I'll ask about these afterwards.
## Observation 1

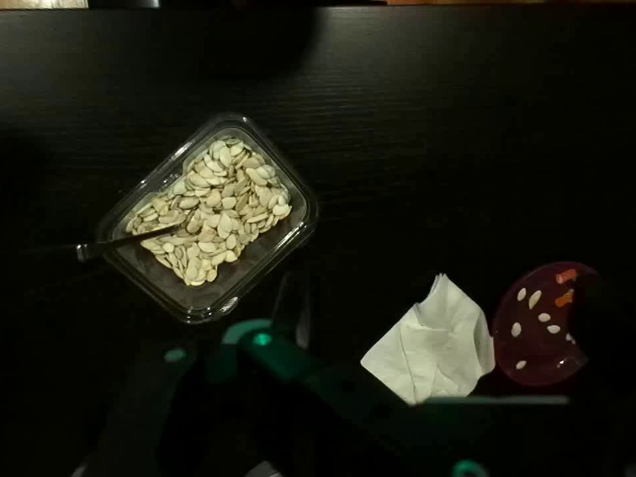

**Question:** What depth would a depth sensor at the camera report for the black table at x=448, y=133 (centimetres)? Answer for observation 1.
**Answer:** 56.8 cm

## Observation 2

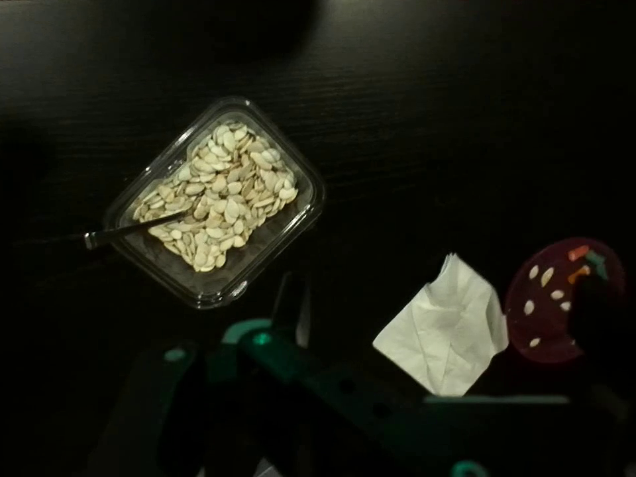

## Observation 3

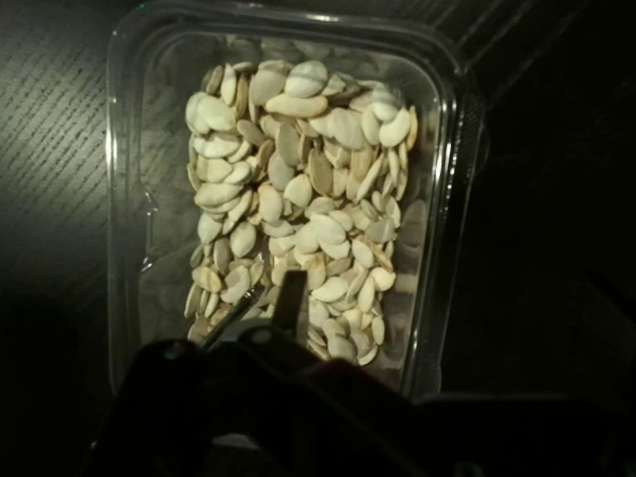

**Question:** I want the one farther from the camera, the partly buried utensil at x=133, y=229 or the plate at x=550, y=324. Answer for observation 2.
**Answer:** the plate

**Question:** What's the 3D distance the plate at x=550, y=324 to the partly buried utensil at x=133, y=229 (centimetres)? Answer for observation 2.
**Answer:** 52.8 cm

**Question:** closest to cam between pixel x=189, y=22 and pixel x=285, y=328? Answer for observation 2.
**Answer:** pixel x=285, y=328

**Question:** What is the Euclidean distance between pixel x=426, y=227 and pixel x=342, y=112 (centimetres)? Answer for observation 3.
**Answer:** 7.2 cm

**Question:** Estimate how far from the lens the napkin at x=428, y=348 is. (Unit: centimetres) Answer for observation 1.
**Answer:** 59.3 cm

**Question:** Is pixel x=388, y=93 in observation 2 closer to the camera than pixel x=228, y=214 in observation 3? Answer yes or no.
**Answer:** no

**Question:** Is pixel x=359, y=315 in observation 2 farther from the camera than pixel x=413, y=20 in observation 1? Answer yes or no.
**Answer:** yes

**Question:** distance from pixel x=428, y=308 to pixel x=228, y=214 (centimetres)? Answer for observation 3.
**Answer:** 11.5 cm

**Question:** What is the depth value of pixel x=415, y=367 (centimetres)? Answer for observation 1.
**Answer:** 59.5 cm

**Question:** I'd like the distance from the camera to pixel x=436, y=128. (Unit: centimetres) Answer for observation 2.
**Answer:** 55.8 cm

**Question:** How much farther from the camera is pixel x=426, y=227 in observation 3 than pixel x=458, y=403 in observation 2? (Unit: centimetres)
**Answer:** 15.1 cm

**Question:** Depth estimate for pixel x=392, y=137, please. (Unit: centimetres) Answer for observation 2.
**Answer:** 55.1 cm

